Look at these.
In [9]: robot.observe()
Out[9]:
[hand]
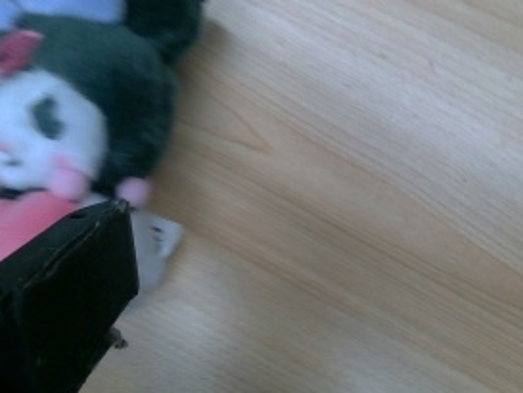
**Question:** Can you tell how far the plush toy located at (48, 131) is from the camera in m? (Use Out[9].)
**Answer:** 0.117

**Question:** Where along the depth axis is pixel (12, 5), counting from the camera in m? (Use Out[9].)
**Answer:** 0.129

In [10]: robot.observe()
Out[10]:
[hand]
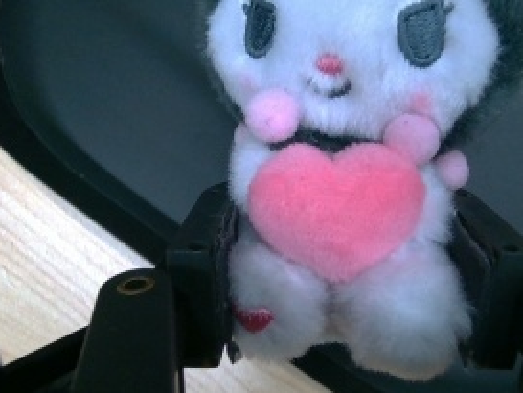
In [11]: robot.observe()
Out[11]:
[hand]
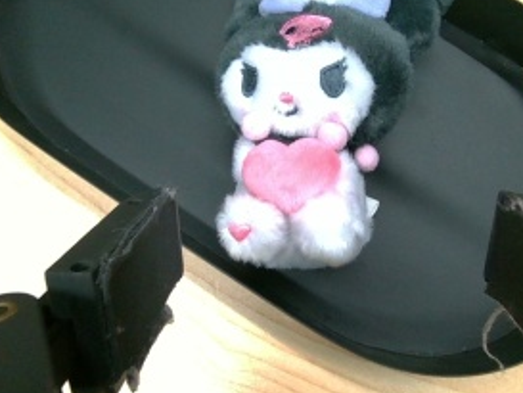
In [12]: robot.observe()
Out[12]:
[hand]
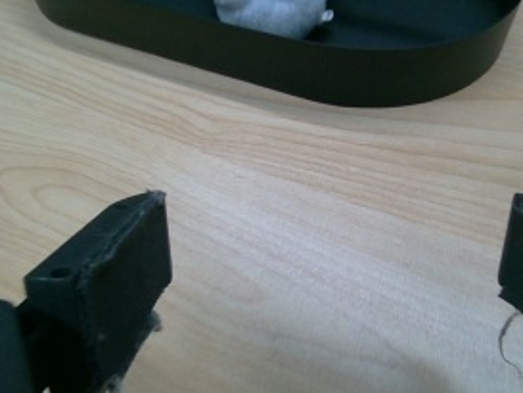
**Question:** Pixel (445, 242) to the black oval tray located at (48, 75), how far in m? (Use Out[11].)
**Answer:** 0.197

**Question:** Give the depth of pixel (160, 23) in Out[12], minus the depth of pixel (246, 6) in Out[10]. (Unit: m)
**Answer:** 0.135

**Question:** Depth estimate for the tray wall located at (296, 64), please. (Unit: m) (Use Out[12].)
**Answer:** 0.178

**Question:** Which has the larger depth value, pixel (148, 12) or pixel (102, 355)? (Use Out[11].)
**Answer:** pixel (148, 12)

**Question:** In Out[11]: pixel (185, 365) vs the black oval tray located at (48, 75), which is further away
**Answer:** black oval tray located at (48, 75)

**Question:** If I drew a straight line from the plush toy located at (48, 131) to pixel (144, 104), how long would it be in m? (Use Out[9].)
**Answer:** 0.026

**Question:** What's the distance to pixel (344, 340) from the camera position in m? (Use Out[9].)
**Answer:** 0.159

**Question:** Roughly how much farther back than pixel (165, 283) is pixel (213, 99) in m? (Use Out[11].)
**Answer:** 0.106

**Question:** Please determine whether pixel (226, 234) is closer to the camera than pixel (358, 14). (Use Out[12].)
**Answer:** Yes.

